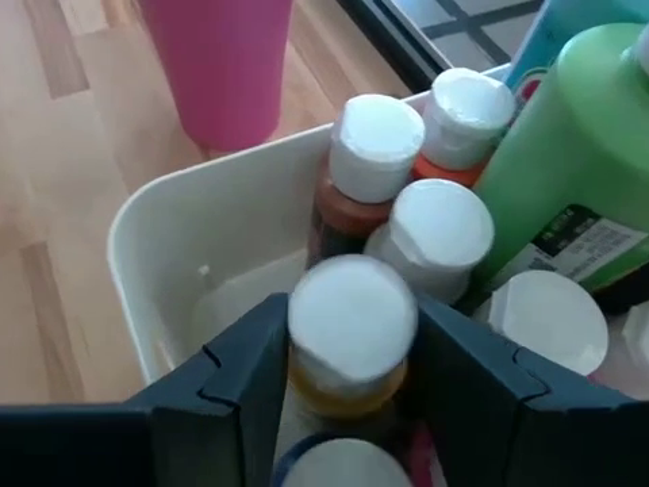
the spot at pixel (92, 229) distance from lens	21.9 cm
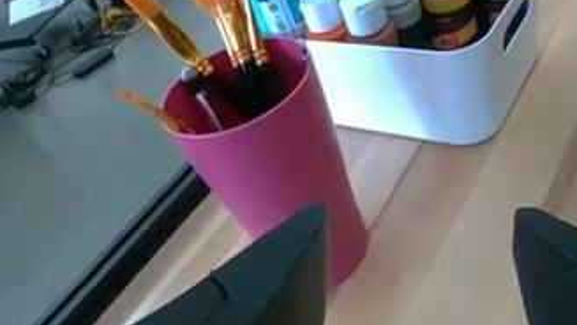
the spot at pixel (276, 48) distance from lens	27.8 cm
